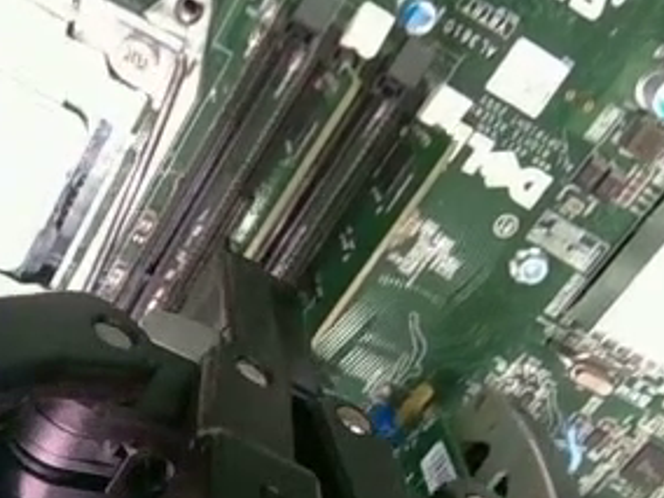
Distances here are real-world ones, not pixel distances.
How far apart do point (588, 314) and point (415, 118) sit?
65mm

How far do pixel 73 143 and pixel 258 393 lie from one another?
88 millimetres

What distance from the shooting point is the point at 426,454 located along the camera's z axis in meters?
0.201

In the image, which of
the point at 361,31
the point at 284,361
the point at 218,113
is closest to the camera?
the point at 284,361

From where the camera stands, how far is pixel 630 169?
212 mm

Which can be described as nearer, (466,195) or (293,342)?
(293,342)

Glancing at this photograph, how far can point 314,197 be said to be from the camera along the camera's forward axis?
0.200 meters

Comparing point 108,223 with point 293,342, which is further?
point 108,223

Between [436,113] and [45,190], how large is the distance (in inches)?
3.16

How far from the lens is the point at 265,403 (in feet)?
0.400

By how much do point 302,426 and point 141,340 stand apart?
2.7cm

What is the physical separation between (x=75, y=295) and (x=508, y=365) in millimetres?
133

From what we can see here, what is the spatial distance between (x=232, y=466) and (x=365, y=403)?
0.434 feet

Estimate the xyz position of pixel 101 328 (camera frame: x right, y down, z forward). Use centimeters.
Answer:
(-2.9, 1.0, 11.6)

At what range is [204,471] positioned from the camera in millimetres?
95

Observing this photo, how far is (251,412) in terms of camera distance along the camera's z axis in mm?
117

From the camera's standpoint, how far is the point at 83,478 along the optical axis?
110 mm

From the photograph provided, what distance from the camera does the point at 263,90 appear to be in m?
0.193

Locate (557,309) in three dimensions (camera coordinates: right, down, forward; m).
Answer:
(0.051, 0.014, 0.223)

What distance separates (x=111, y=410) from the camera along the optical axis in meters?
0.111

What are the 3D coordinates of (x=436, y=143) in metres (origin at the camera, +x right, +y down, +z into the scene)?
(0.018, -0.019, 0.177)

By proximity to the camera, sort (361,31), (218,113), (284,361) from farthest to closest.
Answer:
(218,113) → (361,31) → (284,361)
